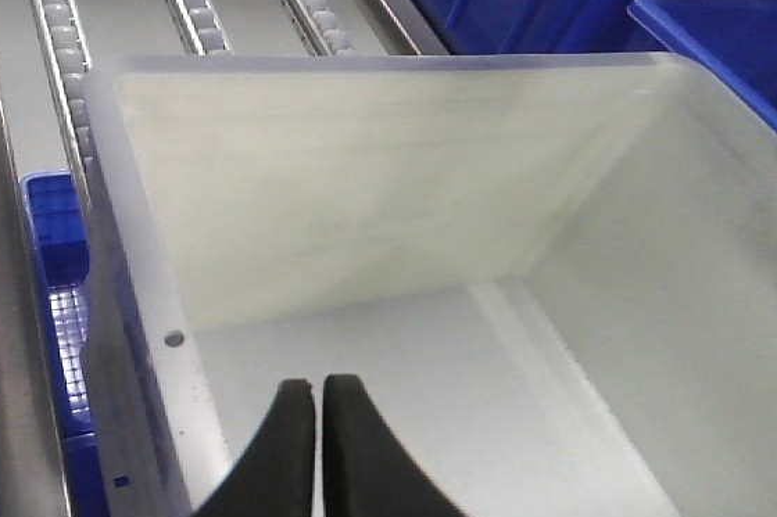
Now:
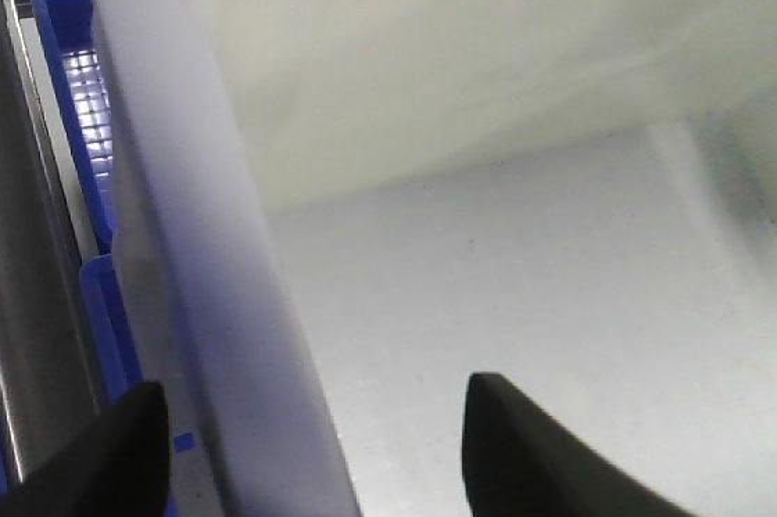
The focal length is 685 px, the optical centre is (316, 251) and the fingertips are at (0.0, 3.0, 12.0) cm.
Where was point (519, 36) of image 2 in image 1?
[329, 200]
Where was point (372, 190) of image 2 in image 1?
[270, 319]
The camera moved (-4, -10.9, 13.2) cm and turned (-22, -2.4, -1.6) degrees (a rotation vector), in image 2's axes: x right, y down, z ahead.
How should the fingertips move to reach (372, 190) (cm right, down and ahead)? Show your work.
In image 1: (270, 319)
Lens distortion: small
Without the rotation = (270, 319) rotated by (22, 2.4, 1.6) degrees = (300, 49)
Parallax in y = 49 − 190 = -141 px
Pixels from centre = 49 − 251 = -202 px
Depth = (focal length × move down − pixels from centre × move ahead) / parallax = (685 × (-10.9) − (-202) × 13.2) / (-141) = (-7466.5 − (-2666.4)) / (-141) = -4800.1 / (-141) = 34.0 cm
Right of the camera = (x − centre x) × depth / focal length = (372 − 316) × 34.0 / 685 = 2.8 cm
Down from the camera = (y − centre y) × depth / focal length = (190 − 251) × 34.0 / 685 = -3.0 cm
Offset = (right, down, depth) − fingertips = (2.8, -3.0, 34.0) − (0.0, 3.0, 12.0) = (2.8, -6.0, 22.0) cm
Between the fingers? no
